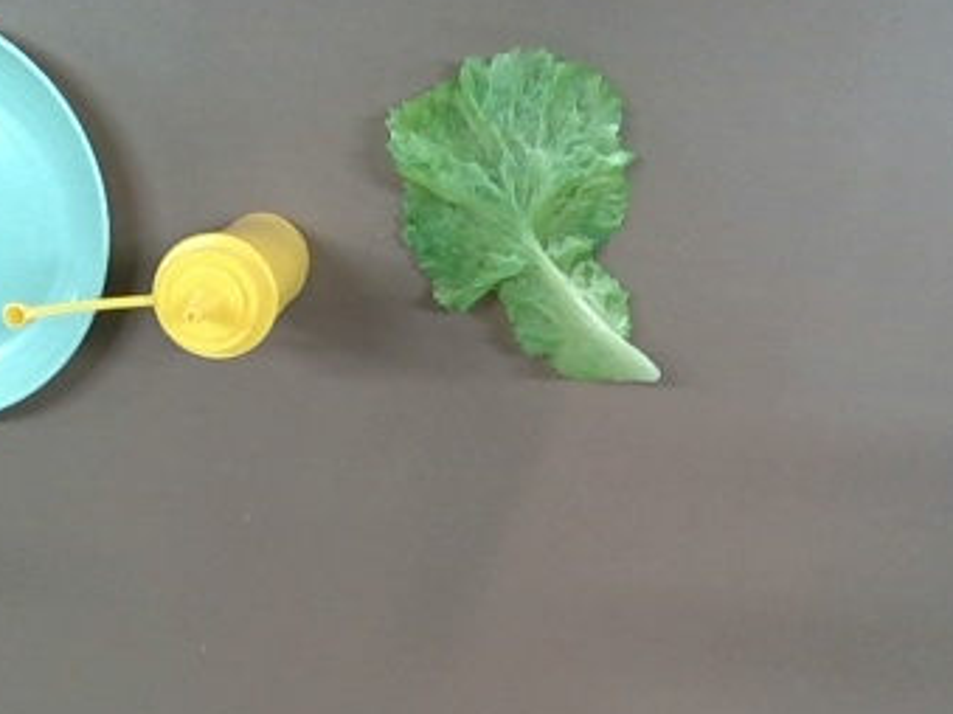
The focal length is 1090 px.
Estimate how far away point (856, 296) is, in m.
0.537
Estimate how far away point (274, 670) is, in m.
0.617
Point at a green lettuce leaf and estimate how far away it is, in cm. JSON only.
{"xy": [513, 158], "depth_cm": 51.0}
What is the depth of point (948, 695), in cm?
60.2
